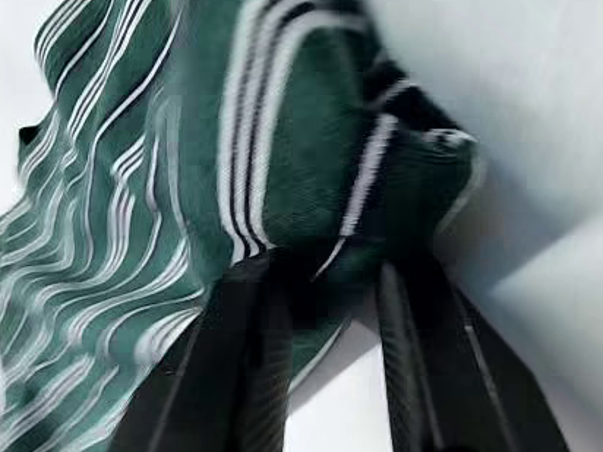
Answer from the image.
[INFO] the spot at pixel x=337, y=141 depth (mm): 77
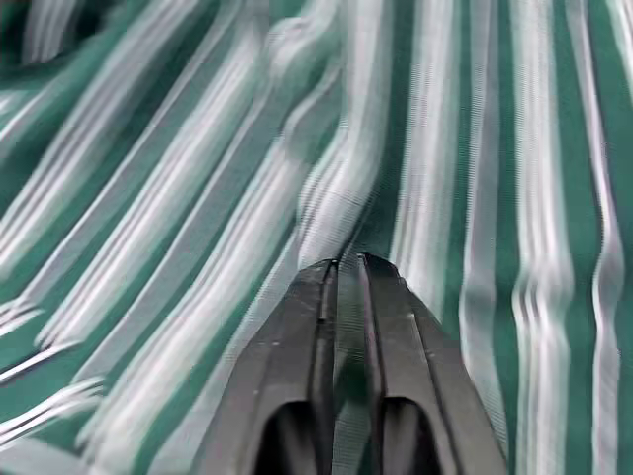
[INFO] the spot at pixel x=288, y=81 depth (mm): 120
